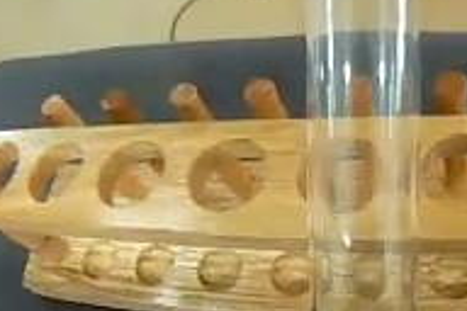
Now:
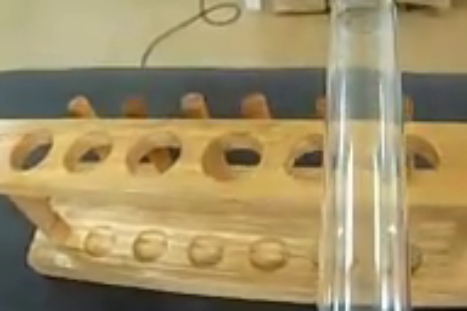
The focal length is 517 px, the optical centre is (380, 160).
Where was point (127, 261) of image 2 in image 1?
[130, 284]
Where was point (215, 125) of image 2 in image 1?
[207, 130]
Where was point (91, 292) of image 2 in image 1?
out of view
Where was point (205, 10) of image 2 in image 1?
out of view
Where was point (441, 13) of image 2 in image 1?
out of view
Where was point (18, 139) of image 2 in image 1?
out of view
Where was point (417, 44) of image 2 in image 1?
out of view
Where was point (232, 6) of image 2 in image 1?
out of view
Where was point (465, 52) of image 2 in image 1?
out of view
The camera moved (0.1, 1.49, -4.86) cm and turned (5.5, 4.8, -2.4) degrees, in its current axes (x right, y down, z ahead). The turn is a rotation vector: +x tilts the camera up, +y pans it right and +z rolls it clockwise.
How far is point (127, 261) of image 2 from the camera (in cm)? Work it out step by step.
Same point in image 1: (130, 284)
Lens distortion: too large to triangulate
Depth by eye ≈ 22.3 cm
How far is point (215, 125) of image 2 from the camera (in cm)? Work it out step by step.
Same point in image 1: (207, 130)
Lens distortion: too large to triangulate
Depth by eye ≈ 18.3 cm
